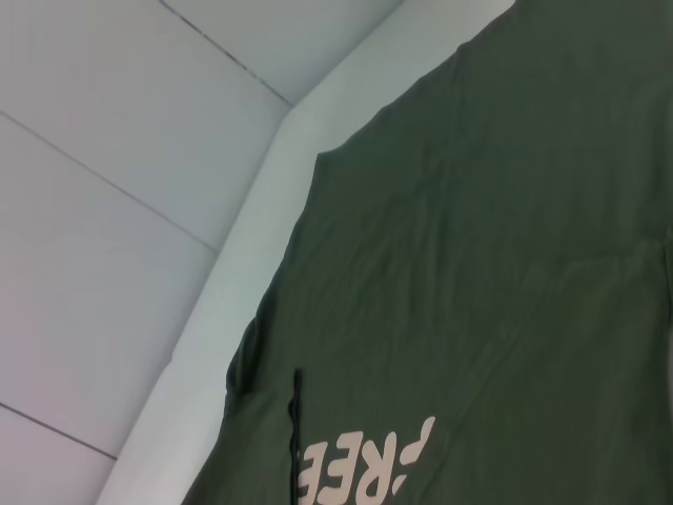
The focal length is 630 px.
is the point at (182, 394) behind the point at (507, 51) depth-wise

yes

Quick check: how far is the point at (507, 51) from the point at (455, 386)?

Somewhere around 37.2 centimetres.

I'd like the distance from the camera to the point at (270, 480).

The camera is 52.1 centimetres from the point at (270, 480).

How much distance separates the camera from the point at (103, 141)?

Its depth is about 108.5 centimetres.

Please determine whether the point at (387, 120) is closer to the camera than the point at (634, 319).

no

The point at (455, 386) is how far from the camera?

Its depth is about 40.0 centimetres.

